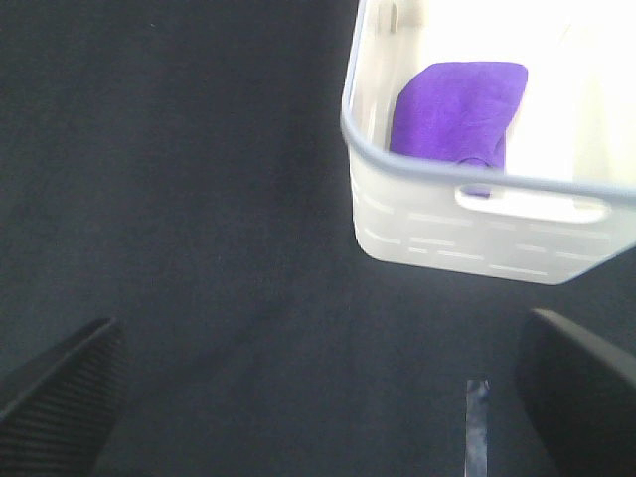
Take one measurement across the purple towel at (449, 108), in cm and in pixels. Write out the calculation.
Real span ≈ 11.8 cm
Edges: (396, 101), (511, 116)
Apparent span = √((511 - 396)² + (116 - 101)²) = 116 px
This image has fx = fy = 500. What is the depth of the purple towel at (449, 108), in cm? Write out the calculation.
Distance = focal length × real span / apparent span = 500 × 11.8 / 116 = 50.9 cm
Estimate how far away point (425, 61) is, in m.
0.581
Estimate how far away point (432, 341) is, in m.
0.449
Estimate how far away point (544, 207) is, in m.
0.312
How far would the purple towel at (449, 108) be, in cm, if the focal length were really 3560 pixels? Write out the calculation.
Distance = focal length × real span / apparent span = 3560 × 11.8 / 116 = 362.1 cm
